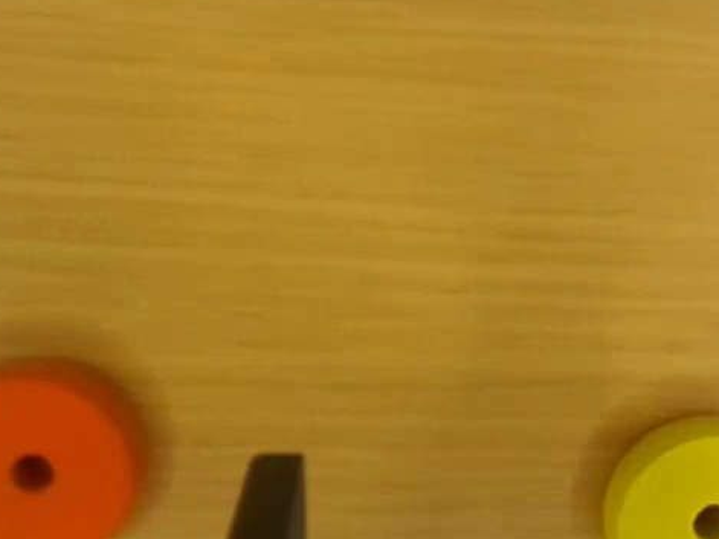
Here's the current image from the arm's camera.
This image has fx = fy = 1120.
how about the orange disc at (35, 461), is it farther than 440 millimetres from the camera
no
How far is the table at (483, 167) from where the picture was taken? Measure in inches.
Around 7.8 inches.
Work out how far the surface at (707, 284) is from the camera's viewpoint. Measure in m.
It's about 0.203 metres away.
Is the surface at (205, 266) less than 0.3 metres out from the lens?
yes
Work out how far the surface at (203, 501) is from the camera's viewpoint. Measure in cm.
Approximately 21.1 centimetres.
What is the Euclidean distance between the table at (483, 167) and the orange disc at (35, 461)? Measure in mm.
Just about 97 millimetres.
